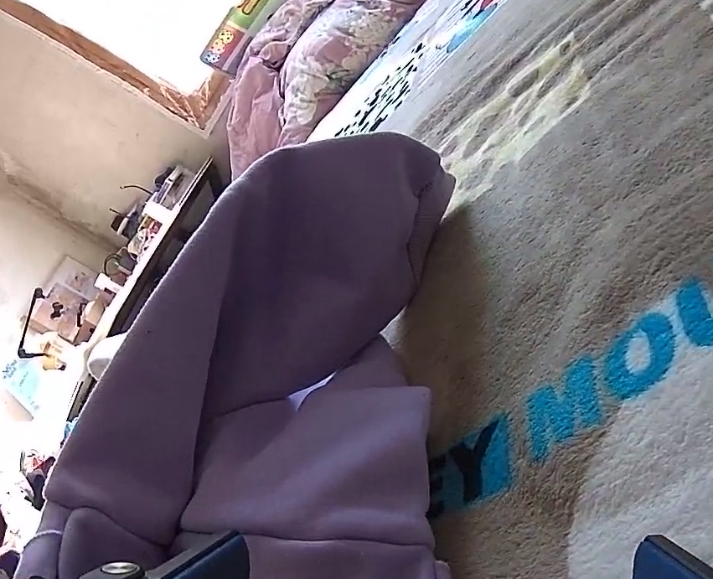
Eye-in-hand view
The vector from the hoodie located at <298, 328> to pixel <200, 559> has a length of 0.174 m.
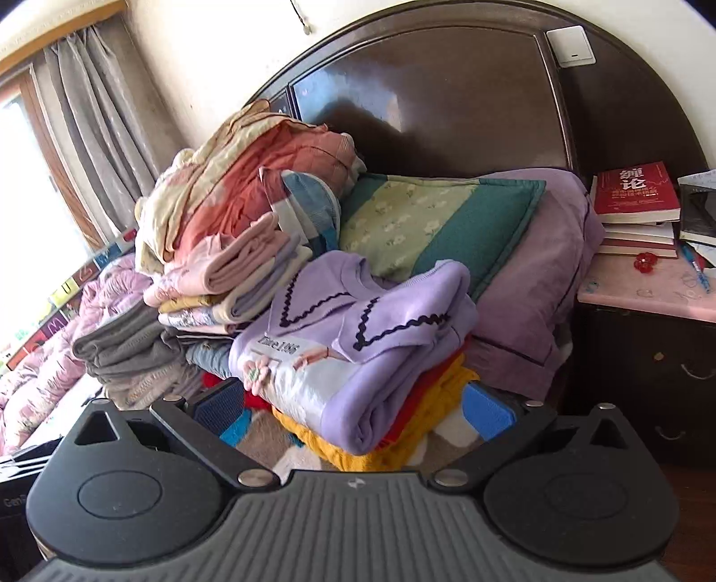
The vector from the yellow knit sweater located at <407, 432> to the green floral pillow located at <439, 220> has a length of 0.312 m.
